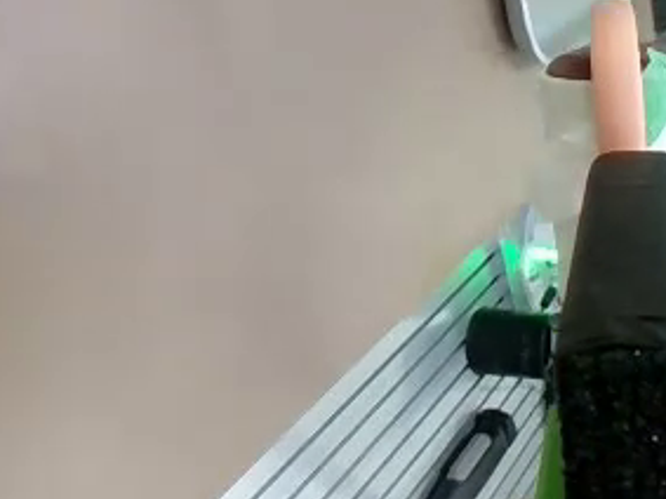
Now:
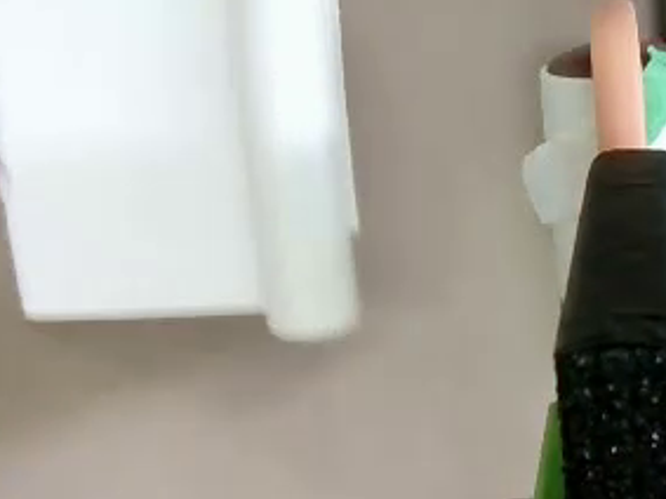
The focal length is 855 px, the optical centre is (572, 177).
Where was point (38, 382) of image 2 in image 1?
out of view
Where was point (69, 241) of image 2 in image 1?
out of view
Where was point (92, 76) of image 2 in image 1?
out of view
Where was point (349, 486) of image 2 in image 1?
[243, 57]
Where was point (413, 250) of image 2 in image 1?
out of view
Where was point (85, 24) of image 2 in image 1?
out of view
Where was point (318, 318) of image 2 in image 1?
out of view
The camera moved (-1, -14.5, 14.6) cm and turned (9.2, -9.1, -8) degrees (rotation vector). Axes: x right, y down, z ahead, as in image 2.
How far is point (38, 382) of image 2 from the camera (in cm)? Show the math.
In image 1: out of view, so can't triangulate
Depth by eye: about 23.0 cm
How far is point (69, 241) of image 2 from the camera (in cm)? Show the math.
In image 1: out of view, so can't triangulate
Depth by eye: about 22.2 cm
